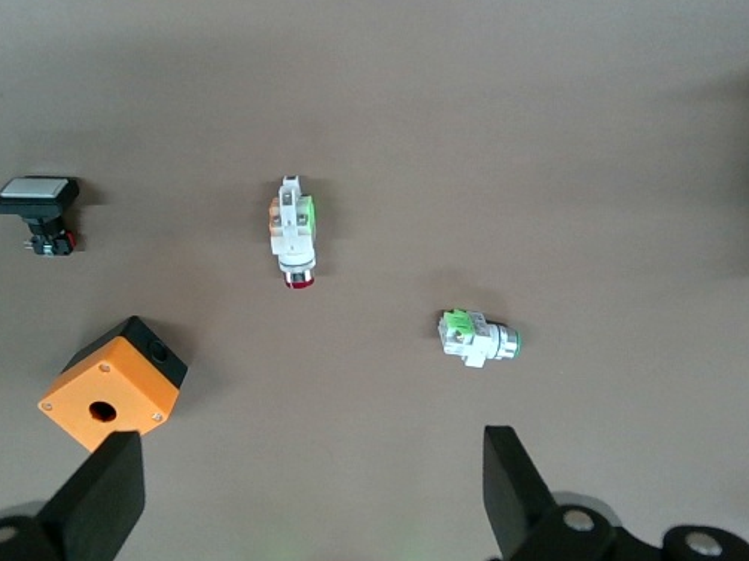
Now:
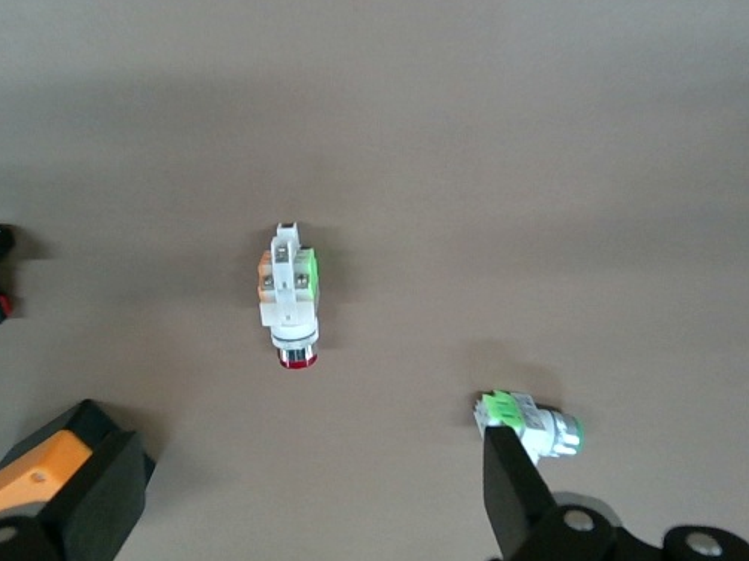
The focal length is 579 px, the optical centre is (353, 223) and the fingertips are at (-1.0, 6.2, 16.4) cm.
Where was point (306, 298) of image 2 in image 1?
[306, 233]
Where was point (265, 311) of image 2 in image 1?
[275, 243]
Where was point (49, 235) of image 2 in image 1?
[106, 185]
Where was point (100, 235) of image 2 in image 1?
[145, 185]
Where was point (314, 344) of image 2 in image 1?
[312, 270]
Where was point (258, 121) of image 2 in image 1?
[268, 96]
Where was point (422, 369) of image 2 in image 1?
[396, 292]
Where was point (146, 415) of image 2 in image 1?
[180, 329]
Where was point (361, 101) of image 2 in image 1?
[346, 80]
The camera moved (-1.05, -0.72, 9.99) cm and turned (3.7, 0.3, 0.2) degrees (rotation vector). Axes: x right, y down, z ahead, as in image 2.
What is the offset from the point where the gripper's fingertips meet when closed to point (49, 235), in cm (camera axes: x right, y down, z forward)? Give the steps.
In image 1: (106, 185)
Lens distortion: small
Without the rotation = (106, 185) rotated by (-3.7, -0.3, -0.2) degrees = (103, 223)
Parallax in x = 103 − 49 = 54 px
Pixels from centre = 103 − 353 = -250 px
Depth = (focal length × move right − pixels from centre × move ahead) ÷ parallax = (579 × (-1.05) − (-250) × 9.99) ÷ 54 = (-607.95 − (-2497.5)) ÷ 54 = 1889.55 ÷ 54 = 35.0 cm
Right of the camera = (x − centre x) × depth ÷ focal length = (49 − 353) × 35.0 ÷ 579 = -18.4 cm
Down from the camera = (y − centre y) × depth ÷ focal length = (235 − 223) × 35.0 ÷ 579 = 0.7 cm
Offset = (right, down, depth) − fingertips = (-18.4, 0.7, 35.0) − (-1.0, 6.2, 16.4) = (-17.4, -5.5, 18.6) cm
Between the fingers? no
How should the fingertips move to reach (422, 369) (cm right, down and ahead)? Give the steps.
In image 1: (396, 292)
Lens distortion: small
Without the rotation = (396, 292) rotated by (-3.7, -0.3, -0.2) degrees = (394, 330)
Parallax in y = 330 − 369 = -39 px
Pixels from centre = 330 − 223 = 107 px
Depth = (focal length × move down − pixels from centre × move ahead) ÷ parallax = (579 × (-0.72) − 107 × 9.99) ÷ (-39) = (-416.88 − 1068.93) ÷ (-39) = -1485.81 ÷ (-39) = 38.1 cm
Right of the camera = (x − centre x) × depth ÷ focal length = (422 − 353) × 38.1 ÷ 579 = 4.5 cm
Down from the camera = (y − centre y) × depth ÷ focal length = (369 − 223) × 38.1 ÷ 579 = 9.6 cm
Offset = (right, down, depth) − fingertips = (4.5, 9.6, 38.1) − (-1.0, 6.2, 16.4) = (5.5, 3.4, 21.7) cm
Between the fingers? no
